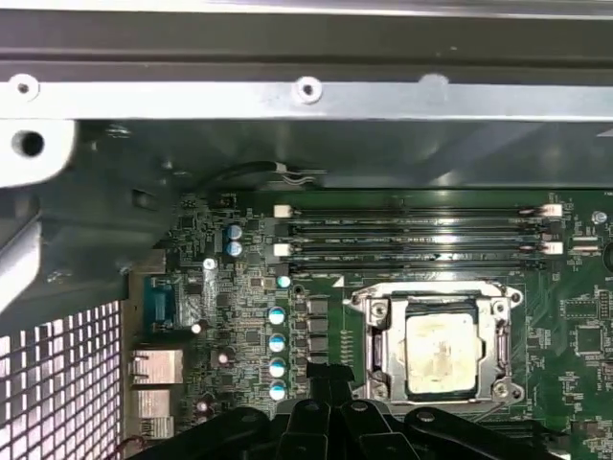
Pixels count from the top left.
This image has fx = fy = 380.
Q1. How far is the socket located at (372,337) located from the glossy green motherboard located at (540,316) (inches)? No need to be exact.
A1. ~4 inches

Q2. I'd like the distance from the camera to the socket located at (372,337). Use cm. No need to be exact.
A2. ~21 centimeters

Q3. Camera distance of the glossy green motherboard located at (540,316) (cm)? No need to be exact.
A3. ~22 centimeters

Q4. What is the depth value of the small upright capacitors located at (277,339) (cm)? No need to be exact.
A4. ~21 centimeters

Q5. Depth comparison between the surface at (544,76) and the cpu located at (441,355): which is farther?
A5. the cpu located at (441,355)

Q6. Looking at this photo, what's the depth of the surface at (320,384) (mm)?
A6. ~133 millimeters

